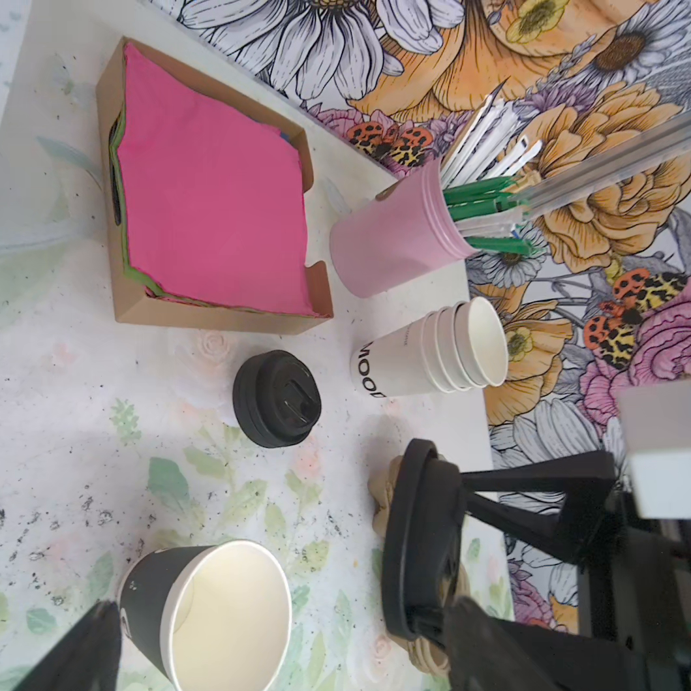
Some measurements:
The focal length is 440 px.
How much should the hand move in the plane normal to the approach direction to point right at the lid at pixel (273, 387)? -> Left 1.4 centimetres, down 10.0 centimetres.
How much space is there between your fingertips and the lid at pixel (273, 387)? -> 31.2 centimetres.
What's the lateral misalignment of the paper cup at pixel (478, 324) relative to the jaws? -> Right 19.1 centimetres.
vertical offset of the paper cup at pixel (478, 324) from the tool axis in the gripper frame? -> Down 6.5 centimetres.
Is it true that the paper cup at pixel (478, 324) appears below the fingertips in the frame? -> No.
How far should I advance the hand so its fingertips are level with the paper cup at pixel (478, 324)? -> 35.4 centimetres.
